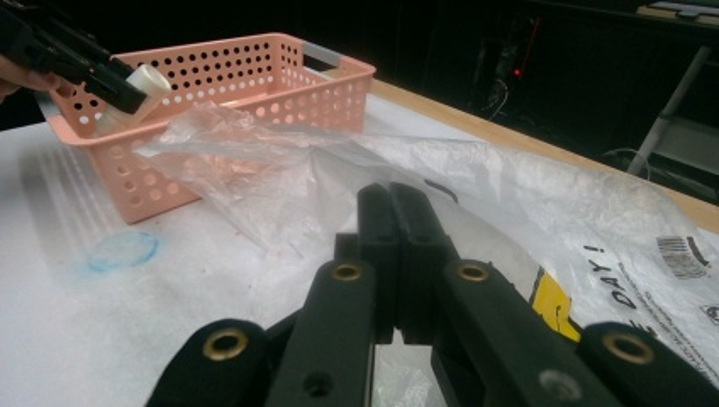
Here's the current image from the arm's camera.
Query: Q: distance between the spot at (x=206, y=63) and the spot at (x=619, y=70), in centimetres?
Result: 151.5 centimeters
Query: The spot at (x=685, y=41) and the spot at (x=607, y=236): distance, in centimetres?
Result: 74.9 centimeters
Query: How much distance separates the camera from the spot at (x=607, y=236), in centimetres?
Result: 30.0 centimeters
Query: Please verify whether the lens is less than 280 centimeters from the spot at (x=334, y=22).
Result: Yes
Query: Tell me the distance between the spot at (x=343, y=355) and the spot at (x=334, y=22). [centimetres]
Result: 138.6 centimeters
